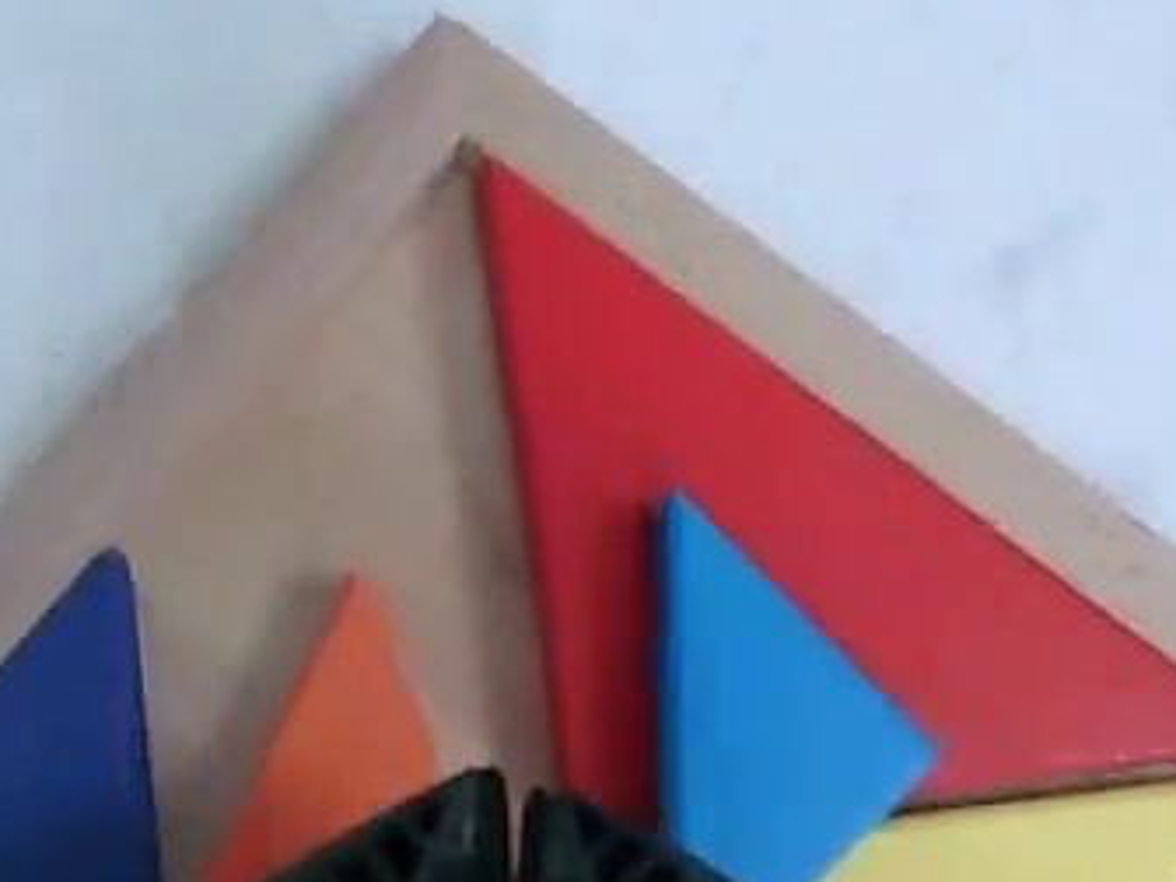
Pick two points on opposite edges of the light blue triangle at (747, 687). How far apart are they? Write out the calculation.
True size ≈ 2.1 cm
Opposite edges: (659, 778), (813, 621)
Apparent size = √((813 − 659)² + (778 − 621)²) = 220 px
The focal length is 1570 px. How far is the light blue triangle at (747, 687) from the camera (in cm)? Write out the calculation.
Depth = focal length × true size / apparent size = 1570 × 2.1 / 220 = 15.0 cm
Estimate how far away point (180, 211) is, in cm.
15.9
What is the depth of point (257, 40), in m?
0.16
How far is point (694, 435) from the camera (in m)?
0.15
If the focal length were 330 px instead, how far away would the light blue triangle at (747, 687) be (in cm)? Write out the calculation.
Depth = focal length × true size / apparent size = 330 × 2.1 / 220 = 3.1 cm
